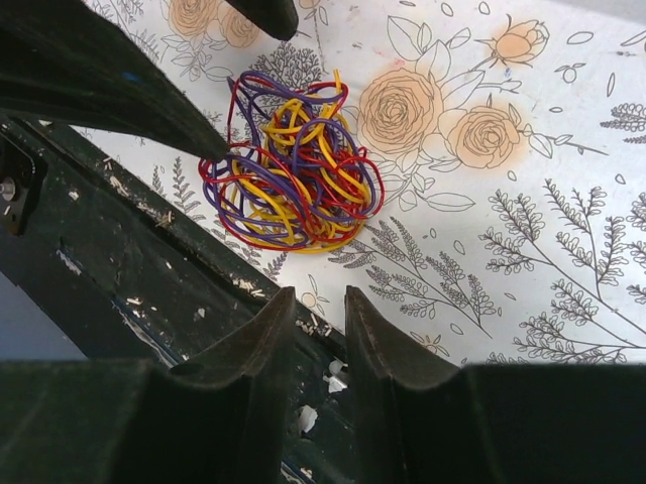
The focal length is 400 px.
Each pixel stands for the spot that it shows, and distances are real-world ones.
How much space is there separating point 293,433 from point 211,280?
0.102 m

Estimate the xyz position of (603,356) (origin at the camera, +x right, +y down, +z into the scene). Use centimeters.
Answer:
(11.0, 4.3, 15.4)

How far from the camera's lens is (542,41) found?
0.157 m

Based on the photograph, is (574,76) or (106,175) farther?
(106,175)

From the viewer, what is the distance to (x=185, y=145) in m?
0.137

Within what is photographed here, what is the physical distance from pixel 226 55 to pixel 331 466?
236 mm

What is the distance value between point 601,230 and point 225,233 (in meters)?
0.183

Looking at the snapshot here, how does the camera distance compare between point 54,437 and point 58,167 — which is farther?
point 58,167

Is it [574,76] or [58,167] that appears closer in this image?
[574,76]

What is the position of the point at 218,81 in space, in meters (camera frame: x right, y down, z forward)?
(-0.061, -0.096, 0.229)

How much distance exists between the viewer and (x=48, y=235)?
0.314 metres

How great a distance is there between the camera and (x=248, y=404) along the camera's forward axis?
60 millimetres

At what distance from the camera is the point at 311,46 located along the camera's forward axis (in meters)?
0.202

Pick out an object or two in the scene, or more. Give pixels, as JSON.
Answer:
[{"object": "cables", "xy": [294, 166]}]

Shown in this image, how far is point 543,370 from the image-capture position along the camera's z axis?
0.033m

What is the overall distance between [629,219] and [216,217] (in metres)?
0.198

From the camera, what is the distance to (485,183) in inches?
6.68

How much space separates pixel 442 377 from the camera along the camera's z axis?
0.222 ft
